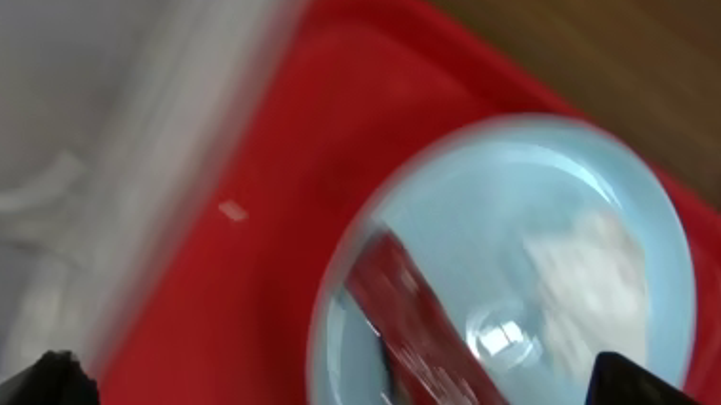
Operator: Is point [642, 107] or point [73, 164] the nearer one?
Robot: point [73, 164]
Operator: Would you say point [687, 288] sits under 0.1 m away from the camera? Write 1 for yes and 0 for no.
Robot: 0
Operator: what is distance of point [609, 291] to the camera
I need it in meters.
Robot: 0.297 m
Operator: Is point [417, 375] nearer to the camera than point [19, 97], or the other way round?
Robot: point [19, 97]
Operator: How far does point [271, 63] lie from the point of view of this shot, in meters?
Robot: 0.223 m
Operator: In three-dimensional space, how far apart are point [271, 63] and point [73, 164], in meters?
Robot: 0.077 m
